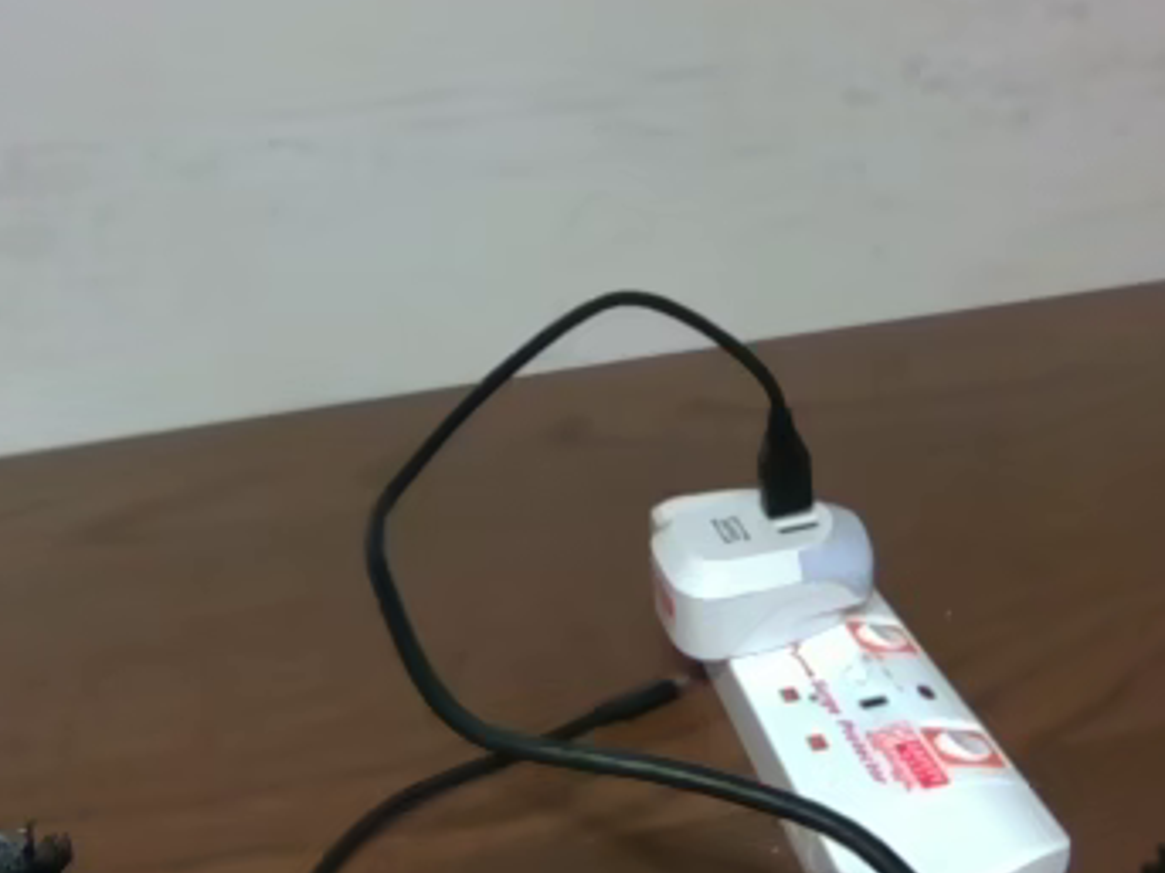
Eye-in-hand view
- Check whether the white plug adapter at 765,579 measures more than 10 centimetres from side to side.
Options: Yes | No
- No
